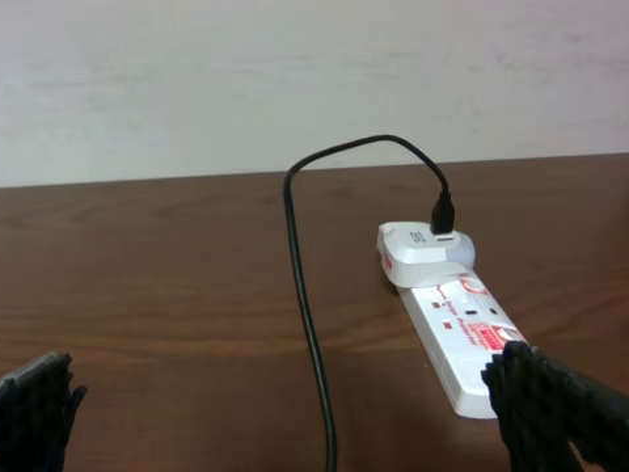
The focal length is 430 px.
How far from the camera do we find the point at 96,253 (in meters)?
0.44

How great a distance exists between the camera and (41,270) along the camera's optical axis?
0.41 m

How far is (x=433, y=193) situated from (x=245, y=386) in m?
0.37

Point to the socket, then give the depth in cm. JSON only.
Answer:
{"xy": [460, 333], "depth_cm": 31.2}

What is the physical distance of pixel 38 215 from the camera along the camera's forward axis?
1.671 ft

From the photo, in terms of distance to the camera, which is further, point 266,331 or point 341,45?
point 341,45

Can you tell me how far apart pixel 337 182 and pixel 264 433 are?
0.38 metres

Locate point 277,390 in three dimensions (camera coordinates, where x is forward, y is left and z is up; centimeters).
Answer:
(29.5, 2.6, -10.7)

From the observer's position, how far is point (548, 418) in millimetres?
85

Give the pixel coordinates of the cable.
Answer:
(305, 327)

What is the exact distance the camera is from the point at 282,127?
591mm

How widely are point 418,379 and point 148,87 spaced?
18.68 inches

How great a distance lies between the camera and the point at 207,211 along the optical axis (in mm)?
517

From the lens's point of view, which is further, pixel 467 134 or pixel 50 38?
pixel 467 134

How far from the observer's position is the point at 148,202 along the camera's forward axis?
538 millimetres

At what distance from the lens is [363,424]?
276 millimetres

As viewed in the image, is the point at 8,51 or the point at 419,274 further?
the point at 8,51

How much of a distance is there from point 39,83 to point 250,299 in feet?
1.37

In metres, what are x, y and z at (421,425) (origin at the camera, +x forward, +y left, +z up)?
(0.277, -0.067, -0.120)
